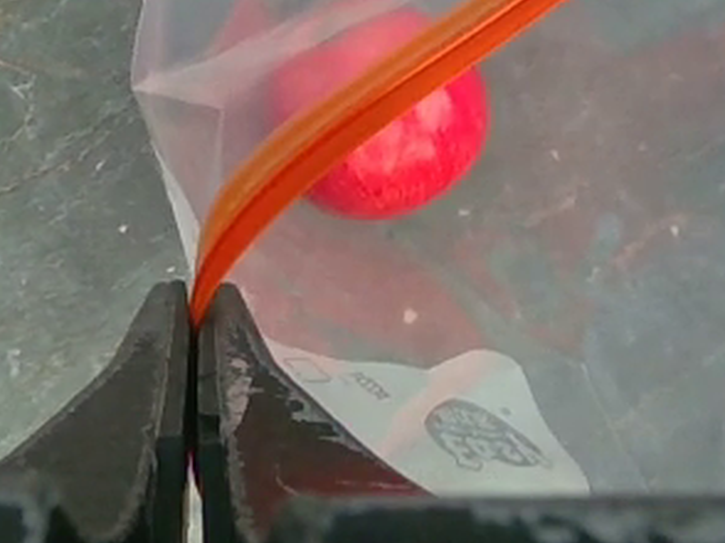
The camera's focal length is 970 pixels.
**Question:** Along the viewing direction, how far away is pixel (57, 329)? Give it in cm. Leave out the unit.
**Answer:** 37

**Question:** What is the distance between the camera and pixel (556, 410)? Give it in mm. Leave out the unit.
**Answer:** 475

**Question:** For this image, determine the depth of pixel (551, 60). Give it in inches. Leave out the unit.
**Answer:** 19

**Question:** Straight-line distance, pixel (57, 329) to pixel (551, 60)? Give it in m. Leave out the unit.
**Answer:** 0.27

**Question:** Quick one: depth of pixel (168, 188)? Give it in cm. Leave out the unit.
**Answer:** 39

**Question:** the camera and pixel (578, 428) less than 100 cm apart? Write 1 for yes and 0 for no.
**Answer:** 1

